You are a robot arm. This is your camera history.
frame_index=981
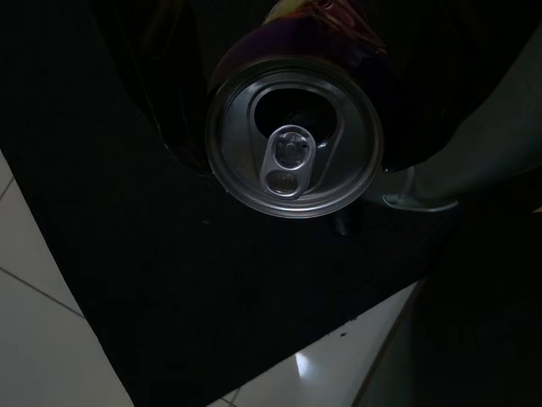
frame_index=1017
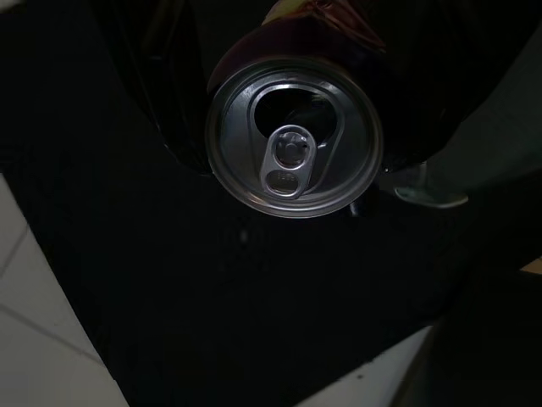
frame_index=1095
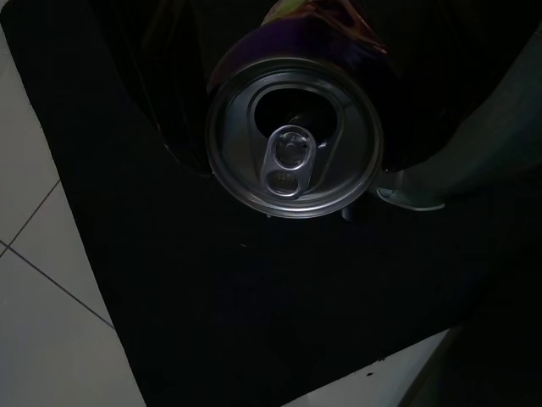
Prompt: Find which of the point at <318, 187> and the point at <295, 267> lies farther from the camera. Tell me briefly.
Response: Probably the point at <295, 267>.

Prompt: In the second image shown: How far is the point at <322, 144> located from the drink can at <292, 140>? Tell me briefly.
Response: Best guess: 0.009 metres.

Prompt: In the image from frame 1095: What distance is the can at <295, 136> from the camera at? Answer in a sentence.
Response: That's 0.078 metres.

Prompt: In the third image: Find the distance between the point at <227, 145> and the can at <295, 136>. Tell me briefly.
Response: Close to 0.021 metres.

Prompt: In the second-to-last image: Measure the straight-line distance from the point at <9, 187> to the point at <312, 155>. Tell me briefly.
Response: Roughly 0.718 metres in a straight line.

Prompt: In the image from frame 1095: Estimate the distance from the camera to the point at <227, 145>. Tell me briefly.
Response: 0.090 metres or so.

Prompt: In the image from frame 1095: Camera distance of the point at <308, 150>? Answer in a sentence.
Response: I'd estimate 0.082 metres.

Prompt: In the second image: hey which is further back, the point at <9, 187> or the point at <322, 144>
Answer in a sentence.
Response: The point at <9, 187> sits farther back.

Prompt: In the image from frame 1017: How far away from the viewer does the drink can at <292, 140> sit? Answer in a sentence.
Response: The depth is 0.078 metres.

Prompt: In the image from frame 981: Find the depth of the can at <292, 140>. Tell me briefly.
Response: Depth: 0.078 metres.

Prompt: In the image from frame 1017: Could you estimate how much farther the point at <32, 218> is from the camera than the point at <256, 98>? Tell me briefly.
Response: Approximately 0.524 metres.

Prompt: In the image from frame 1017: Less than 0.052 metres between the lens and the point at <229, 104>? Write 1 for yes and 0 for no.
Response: 0

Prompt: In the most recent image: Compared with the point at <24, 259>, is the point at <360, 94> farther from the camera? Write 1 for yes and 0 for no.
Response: 0

